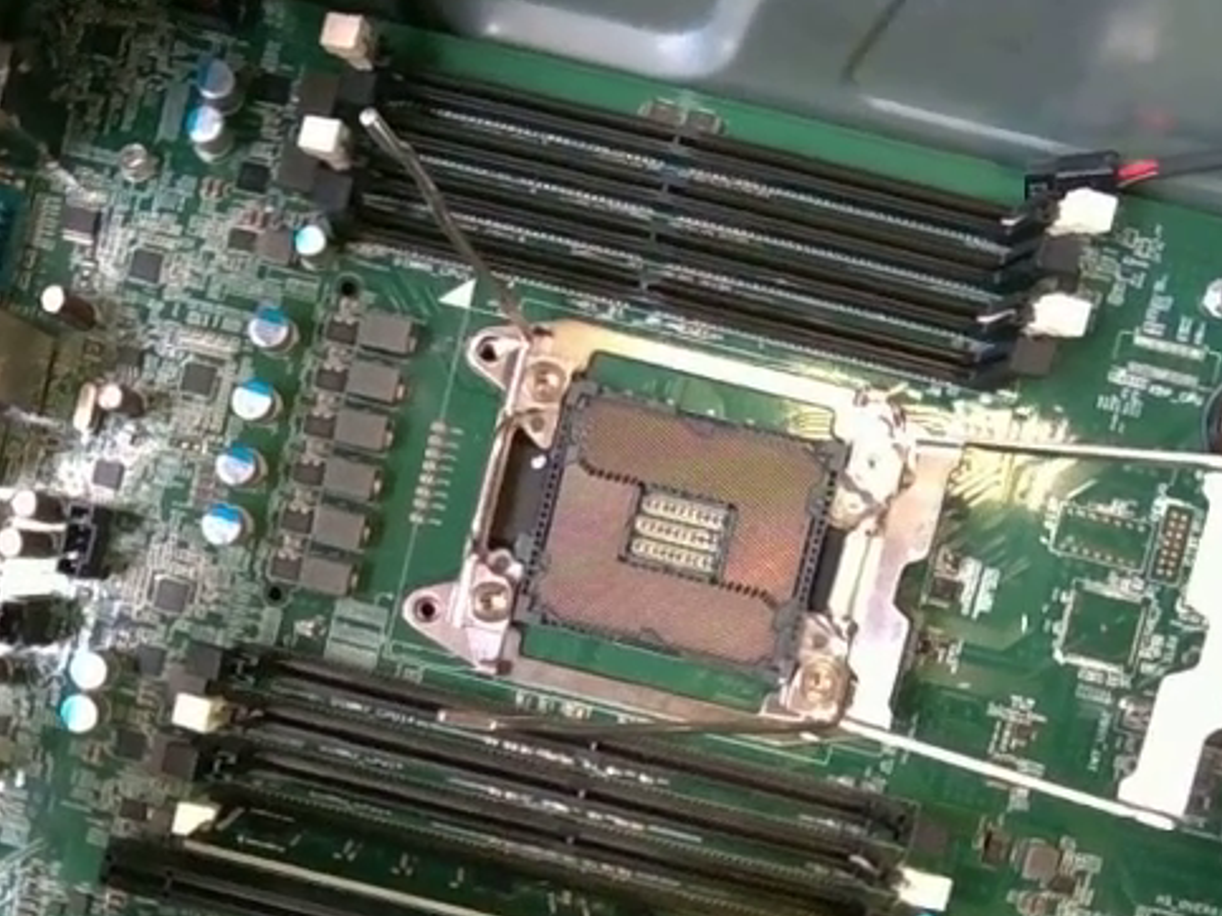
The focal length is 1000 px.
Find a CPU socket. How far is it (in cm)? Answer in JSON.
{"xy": [674, 514], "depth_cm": 21.0}
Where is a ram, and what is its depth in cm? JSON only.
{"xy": [752, 914], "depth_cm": 21.2}
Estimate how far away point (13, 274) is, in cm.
21.2
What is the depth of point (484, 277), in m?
0.209
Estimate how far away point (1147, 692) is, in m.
0.208
